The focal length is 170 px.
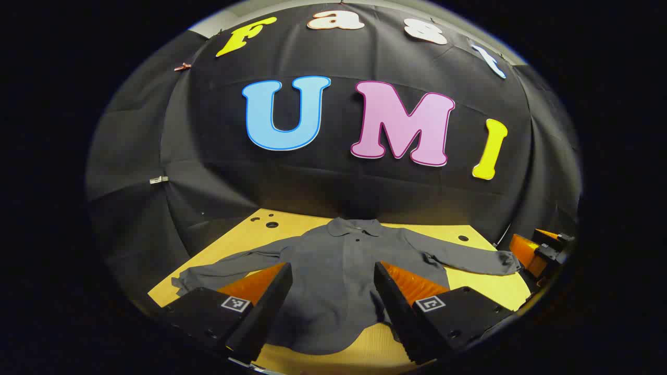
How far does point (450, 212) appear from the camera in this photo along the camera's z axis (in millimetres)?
629

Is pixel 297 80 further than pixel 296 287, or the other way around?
pixel 297 80

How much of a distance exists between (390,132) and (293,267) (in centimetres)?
55.9

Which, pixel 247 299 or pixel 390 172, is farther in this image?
pixel 390 172

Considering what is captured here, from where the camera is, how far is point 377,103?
0.460m

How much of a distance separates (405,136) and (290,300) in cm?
62.9

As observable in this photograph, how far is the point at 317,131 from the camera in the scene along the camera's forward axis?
52.7cm

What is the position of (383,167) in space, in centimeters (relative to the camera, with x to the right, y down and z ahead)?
(17.7, -9.3, 56.9)

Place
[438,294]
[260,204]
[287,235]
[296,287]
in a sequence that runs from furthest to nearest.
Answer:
[260,204] → [287,235] → [296,287] → [438,294]

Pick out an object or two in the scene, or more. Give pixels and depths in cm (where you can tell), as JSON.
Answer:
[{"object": "yellow table", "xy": [484, 289]}, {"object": "shirt", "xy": [333, 260], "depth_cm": 46.0}]

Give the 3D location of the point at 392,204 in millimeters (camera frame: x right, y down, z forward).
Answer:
(241, 62, 648)

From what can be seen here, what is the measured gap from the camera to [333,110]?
49.0 cm

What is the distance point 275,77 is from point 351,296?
0.790m

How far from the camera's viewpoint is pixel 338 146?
55.0 centimetres

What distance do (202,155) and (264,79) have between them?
0.506 m

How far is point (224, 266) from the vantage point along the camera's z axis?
35.2cm

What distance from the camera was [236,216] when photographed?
2.531ft

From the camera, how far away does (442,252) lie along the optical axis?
0.451 meters
